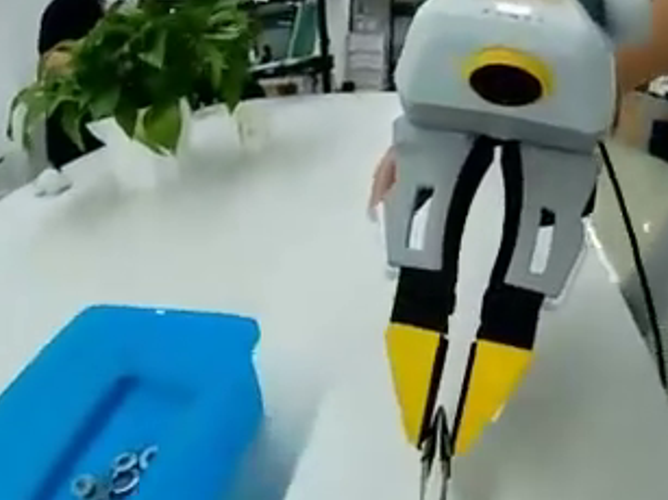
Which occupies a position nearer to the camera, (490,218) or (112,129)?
(490,218)

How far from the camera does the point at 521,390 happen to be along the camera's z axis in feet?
0.743

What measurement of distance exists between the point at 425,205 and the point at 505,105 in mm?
54

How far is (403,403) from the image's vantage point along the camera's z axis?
0.530 ft

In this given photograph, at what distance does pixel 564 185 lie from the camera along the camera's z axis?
0.527 ft

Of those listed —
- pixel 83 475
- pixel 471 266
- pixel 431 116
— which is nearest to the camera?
pixel 431 116

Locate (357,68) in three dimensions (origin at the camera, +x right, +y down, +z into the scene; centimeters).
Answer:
(24.6, -267.8, 637.9)

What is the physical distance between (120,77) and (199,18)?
13.7 centimetres

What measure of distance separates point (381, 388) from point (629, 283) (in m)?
0.239

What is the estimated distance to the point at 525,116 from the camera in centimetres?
14.3

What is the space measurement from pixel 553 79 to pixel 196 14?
0.621 m

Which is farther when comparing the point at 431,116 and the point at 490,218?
the point at 490,218

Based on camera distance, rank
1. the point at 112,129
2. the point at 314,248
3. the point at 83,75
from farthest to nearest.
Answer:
the point at 112,129 → the point at 83,75 → the point at 314,248

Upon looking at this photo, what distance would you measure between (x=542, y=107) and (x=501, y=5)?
0.125 ft

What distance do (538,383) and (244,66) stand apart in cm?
60.9

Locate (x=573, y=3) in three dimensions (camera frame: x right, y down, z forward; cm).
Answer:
(6.5, -8.0, 11.2)

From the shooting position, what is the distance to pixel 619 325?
0.275 m

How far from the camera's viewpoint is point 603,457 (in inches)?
6.91

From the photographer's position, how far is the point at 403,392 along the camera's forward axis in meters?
0.163

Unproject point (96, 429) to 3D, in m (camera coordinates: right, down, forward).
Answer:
(-0.140, 0.091, 0.223)

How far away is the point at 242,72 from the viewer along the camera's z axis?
663mm

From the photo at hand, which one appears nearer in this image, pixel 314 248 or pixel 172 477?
pixel 172 477

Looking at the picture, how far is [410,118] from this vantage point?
0.569 feet
